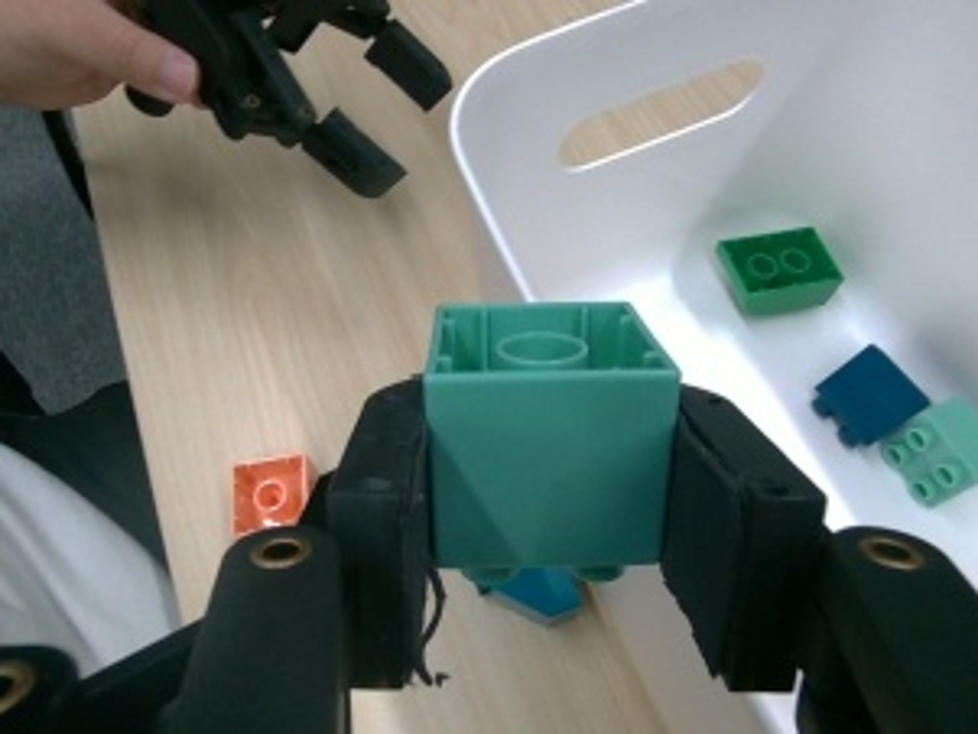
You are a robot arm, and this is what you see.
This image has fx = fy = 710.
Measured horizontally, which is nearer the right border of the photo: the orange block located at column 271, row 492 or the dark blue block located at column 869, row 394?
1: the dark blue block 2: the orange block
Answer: 1: the dark blue block
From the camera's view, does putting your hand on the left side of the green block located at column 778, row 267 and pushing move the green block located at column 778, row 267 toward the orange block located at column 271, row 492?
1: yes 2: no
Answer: 2: no
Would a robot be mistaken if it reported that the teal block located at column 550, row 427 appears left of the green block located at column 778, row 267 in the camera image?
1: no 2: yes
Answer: 1: no
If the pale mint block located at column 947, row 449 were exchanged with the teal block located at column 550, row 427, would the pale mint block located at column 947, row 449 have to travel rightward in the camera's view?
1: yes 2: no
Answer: 2: no
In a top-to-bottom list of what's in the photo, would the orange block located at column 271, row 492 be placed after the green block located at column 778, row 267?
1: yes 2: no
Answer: 1: yes
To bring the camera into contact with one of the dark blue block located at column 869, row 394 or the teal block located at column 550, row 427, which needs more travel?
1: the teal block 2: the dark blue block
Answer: 2: the dark blue block
